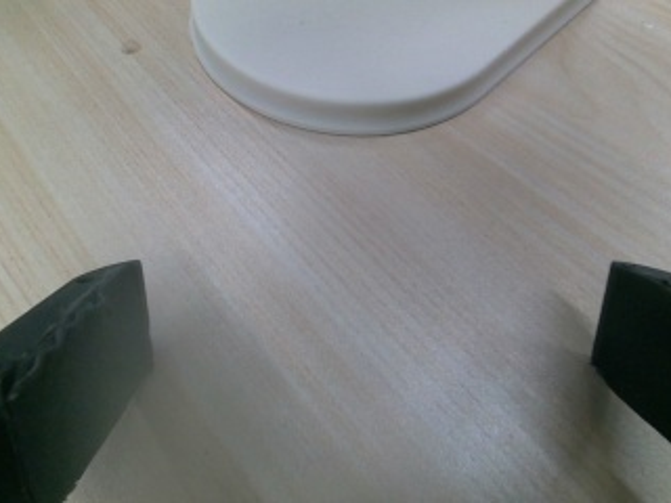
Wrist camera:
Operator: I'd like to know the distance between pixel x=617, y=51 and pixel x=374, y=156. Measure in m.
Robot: 0.088 m
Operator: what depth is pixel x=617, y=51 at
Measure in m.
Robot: 0.142 m from the camera.
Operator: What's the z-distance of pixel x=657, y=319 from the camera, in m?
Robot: About 0.072 m.
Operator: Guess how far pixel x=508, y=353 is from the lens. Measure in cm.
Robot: Looks like 10.0 cm.
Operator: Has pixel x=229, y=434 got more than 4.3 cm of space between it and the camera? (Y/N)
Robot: Y.
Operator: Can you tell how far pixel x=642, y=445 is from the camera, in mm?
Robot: Close to 91 mm.
